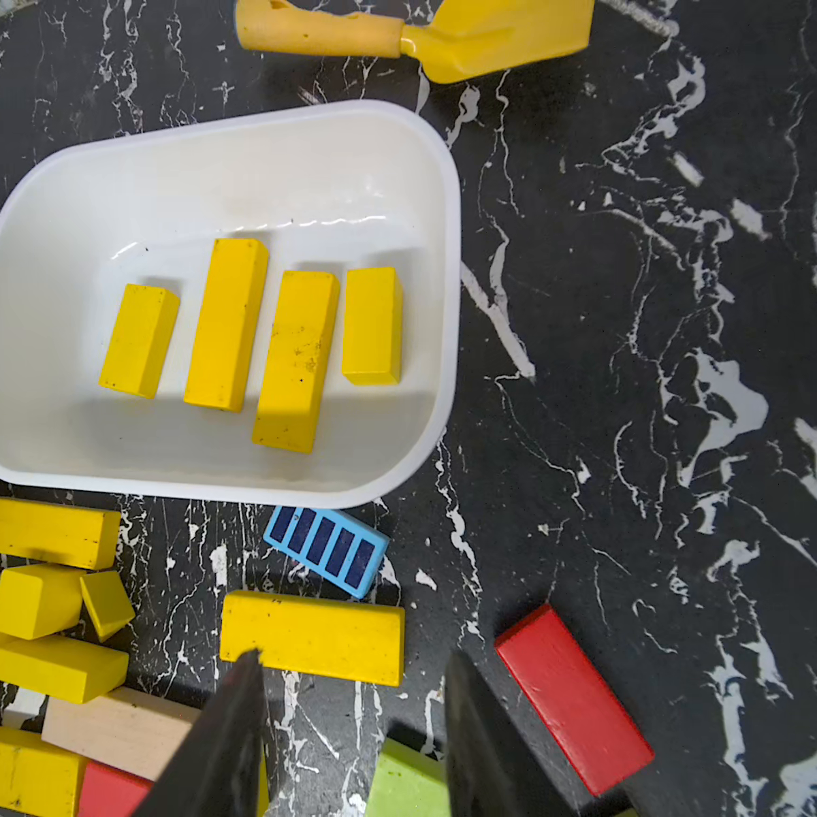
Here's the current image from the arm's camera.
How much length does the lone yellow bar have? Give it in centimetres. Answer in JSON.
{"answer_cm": 9.0}
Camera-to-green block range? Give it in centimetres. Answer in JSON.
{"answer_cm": 19.7}
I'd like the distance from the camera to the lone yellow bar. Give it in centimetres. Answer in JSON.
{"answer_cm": 21.7}
